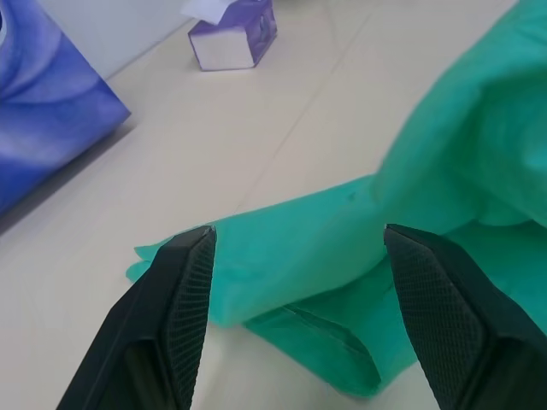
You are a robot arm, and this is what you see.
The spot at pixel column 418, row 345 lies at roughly 3.2 inches from the camera.
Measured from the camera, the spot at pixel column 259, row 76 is 18.4 inches away.
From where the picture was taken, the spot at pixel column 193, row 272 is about 3.1 inches away.
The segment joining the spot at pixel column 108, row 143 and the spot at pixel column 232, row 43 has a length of 8.7 inches.
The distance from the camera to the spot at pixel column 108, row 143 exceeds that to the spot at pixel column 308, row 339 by 9.5 inches.
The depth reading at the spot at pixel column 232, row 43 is 18.9 inches.
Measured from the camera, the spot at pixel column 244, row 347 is 7.8 inches away.
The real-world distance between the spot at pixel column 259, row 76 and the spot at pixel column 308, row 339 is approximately 15.0 inches.
